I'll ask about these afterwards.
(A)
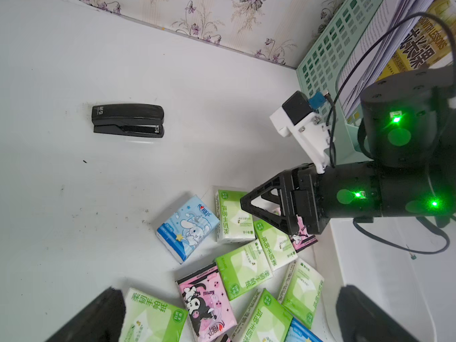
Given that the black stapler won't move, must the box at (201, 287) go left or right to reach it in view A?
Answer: left
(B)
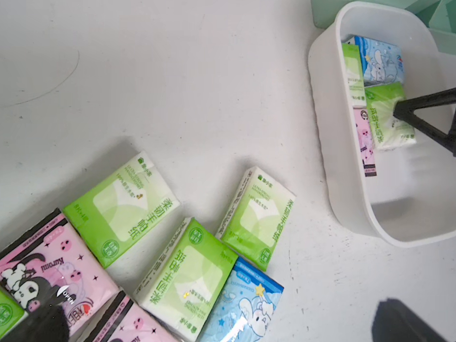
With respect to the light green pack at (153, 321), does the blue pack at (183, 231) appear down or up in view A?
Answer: up
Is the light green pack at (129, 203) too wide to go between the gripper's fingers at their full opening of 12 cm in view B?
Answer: no
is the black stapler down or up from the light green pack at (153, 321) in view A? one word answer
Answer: up
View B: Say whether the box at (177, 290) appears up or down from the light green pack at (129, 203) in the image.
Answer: down
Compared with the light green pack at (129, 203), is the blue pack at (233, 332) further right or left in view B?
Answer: right
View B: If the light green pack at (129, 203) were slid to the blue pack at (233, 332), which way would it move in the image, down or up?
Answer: down
